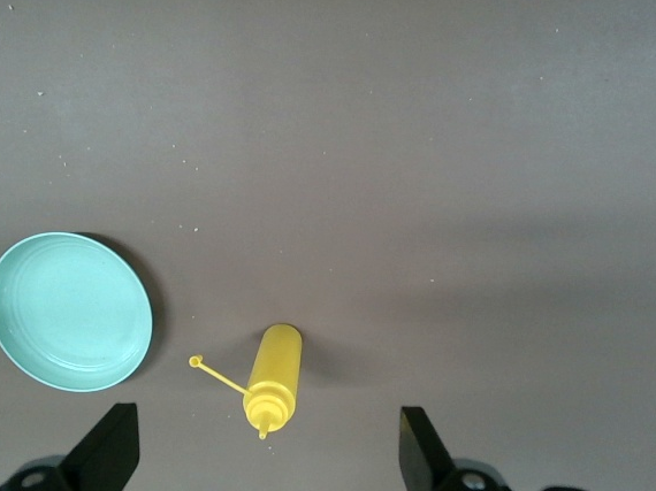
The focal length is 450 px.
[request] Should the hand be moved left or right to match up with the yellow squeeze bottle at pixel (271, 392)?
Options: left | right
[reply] left
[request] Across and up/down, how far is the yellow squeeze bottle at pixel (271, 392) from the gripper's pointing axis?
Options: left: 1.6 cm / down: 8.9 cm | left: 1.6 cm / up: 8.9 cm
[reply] left: 1.6 cm / down: 8.9 cm
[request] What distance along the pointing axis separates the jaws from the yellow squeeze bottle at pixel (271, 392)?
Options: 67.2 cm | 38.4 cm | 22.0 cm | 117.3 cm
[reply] 22.0 cm
